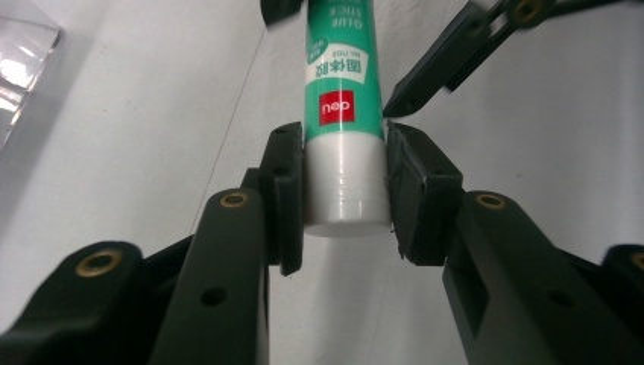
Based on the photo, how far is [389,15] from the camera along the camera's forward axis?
177 millimetres

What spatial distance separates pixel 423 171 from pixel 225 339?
50 mm

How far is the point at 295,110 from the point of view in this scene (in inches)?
6.57

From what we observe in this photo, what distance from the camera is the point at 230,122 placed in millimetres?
168

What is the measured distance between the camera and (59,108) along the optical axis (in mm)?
178

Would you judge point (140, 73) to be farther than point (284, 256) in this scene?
Yes

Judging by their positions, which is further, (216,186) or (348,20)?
(216,186)

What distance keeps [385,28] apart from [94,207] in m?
0.17

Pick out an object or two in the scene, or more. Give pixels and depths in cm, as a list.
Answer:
- glue stick (342,123): 8.3 cm

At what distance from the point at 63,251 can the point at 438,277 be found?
17.5 cm

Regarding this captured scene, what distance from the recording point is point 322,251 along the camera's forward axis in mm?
147

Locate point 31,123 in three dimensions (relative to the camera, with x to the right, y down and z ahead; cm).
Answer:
(-15.7, -3.2, 17.7)

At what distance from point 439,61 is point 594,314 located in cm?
7.1

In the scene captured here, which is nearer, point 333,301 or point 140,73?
point 333,301

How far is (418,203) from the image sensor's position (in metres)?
0.07

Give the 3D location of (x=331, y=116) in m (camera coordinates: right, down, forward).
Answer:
(0.002, -0.017, 0.084)

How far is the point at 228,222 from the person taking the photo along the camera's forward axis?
0.07 metres

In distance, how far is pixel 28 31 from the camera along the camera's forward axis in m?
0.19
